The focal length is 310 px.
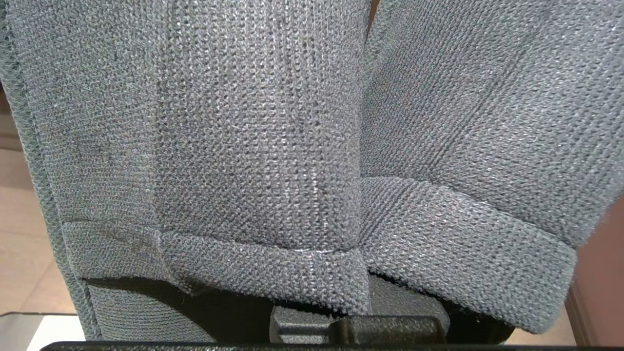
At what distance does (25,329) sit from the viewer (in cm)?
42.5

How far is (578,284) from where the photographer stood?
68.4cm

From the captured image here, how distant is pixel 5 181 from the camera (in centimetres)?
87.2

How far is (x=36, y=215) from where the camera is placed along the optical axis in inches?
31.97

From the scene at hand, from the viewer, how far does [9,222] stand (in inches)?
31.33

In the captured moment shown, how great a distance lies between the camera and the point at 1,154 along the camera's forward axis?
3.051 ft
